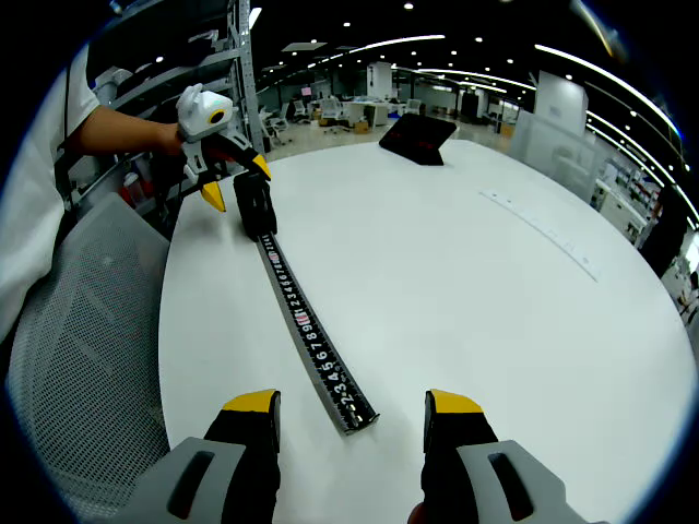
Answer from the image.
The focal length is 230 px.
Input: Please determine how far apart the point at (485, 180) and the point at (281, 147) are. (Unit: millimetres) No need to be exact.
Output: 3609 mm
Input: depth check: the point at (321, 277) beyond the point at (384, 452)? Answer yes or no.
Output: Yes
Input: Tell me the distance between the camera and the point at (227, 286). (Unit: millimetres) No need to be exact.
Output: 235 mm
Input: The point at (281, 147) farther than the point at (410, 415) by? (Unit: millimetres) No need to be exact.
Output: 3030 mm
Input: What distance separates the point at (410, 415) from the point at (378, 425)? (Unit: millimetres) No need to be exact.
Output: 24 mm
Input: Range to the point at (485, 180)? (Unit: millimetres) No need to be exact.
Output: 445 mm
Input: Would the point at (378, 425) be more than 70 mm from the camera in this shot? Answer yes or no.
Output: Yes
